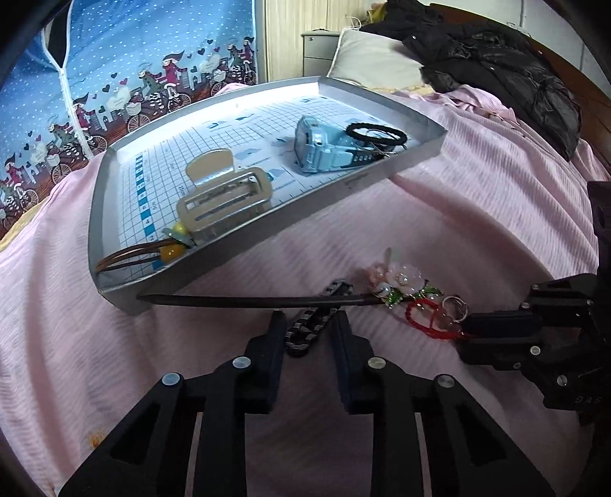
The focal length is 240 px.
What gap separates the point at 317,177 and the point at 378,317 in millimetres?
124

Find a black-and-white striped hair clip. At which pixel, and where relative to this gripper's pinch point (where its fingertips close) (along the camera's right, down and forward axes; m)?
(306,335), offset (0.000, 0.004, -0.016)

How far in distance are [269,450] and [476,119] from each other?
0.526 metres

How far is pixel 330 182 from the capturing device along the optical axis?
0.470 ft

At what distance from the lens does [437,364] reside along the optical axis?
0.335 ft

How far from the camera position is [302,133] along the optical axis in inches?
6.80

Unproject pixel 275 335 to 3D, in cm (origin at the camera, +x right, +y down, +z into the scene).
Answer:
(-1.4, 3.3, 9.6)

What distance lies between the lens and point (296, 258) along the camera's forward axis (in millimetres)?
146

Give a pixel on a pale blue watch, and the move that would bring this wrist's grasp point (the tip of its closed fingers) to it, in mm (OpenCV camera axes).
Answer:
[325,143], offset (14, -122, 34)

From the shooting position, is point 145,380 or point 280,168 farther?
point 280,168

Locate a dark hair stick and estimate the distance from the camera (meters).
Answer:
(248, 302), 0.123 meters

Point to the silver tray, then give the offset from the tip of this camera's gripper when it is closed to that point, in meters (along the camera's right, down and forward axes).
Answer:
(244, 245), offset (-0.038, -0.042, 0.010)

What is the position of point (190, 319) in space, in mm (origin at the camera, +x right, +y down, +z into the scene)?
(-67, 35, 120)

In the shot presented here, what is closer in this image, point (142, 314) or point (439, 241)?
point (142, 314)

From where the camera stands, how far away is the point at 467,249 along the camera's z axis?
151mm

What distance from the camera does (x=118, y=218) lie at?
0.527ft

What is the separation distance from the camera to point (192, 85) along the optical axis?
621mm

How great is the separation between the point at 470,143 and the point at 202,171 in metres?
0.329

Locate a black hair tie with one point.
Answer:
[376, 134]

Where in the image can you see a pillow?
[374,57]

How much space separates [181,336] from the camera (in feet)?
0.373

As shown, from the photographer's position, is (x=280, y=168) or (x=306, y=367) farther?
(x=280, y=168)

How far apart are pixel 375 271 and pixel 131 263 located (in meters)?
0.173
